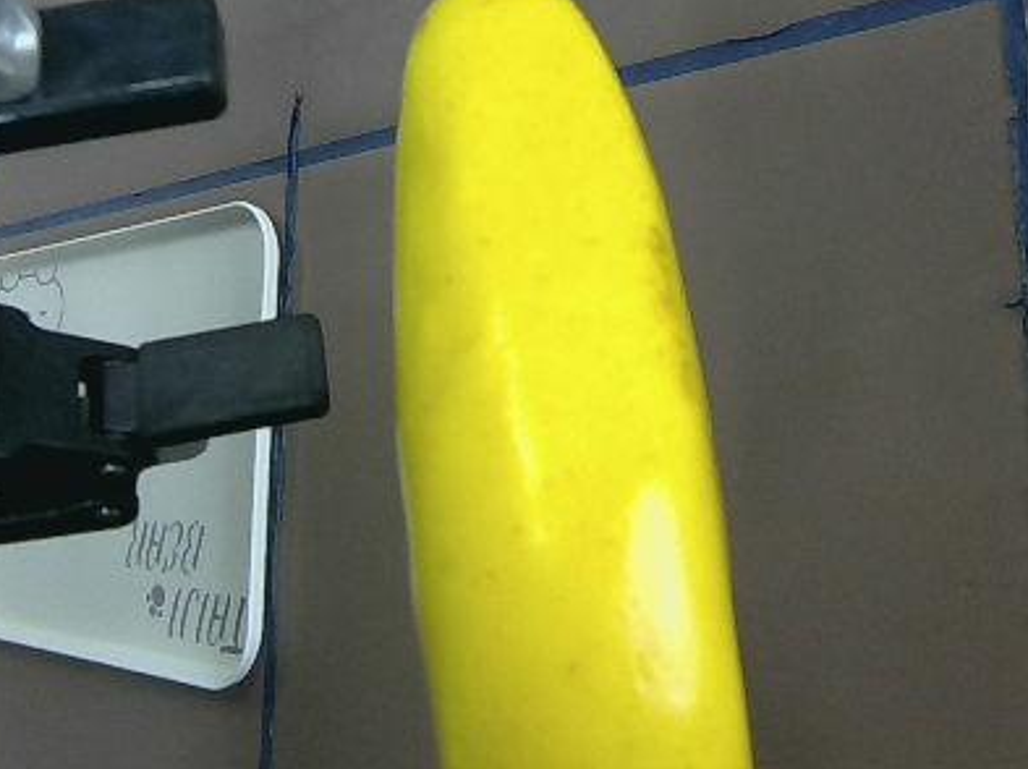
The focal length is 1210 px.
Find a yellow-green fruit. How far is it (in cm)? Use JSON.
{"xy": [571, 568], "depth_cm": 13.4}
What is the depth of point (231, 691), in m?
0.654
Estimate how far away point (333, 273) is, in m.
0.649
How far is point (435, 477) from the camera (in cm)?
14.5
